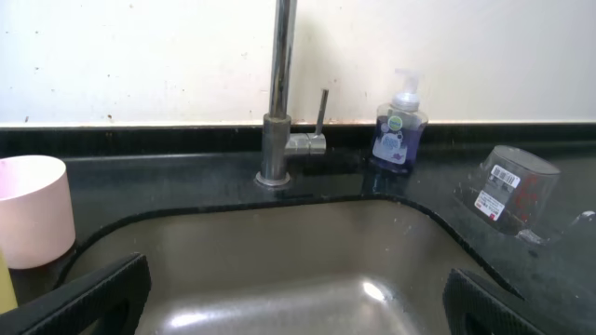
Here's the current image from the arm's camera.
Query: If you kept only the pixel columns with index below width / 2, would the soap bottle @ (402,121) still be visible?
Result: No.
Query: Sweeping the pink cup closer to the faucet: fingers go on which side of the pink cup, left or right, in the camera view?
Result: Left.
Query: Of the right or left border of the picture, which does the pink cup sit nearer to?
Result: Left.
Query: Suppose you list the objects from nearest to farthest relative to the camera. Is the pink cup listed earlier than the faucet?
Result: Yes.
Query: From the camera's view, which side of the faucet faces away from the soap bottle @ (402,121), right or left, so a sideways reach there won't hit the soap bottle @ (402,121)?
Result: Left.
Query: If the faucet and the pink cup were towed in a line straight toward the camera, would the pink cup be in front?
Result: Yes.
